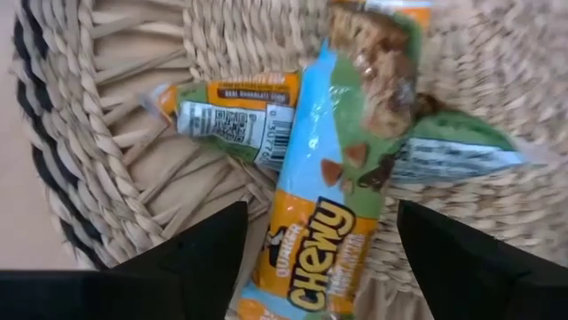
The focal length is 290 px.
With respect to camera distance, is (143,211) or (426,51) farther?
(426,51)

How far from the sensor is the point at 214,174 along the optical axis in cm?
11.0

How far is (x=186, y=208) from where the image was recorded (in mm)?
108

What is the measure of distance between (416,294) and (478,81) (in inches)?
3.83

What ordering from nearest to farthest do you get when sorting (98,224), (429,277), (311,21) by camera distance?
(429,277), (98,224), (311,21)

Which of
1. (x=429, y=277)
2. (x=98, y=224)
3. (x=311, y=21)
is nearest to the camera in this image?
(x=429, y=277)

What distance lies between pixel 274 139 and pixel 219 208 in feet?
0.117

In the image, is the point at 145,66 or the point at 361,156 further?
the point at 145,66

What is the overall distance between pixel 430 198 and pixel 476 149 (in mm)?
33

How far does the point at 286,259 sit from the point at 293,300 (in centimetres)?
1.3

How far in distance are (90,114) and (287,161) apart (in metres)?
0.079

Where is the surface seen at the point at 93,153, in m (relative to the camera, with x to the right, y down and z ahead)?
(-0.073, -0.004, 0.107)

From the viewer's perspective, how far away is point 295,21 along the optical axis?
0.411 feet

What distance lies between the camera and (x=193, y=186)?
0.359 ft

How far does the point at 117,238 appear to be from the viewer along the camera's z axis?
0.103 m

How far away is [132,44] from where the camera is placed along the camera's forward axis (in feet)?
0.381

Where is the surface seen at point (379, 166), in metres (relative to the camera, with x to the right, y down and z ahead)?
(0.028, 0.001, 0.087)

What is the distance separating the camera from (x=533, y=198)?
123mm

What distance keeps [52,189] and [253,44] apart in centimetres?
9.5

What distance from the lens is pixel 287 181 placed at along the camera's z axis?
0.299 ft

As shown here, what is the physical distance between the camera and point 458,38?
0.431ft

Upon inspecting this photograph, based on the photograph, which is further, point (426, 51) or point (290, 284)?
point (426, 51)

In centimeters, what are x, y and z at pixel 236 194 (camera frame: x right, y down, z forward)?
(-1.9, 1.2, 11.0)
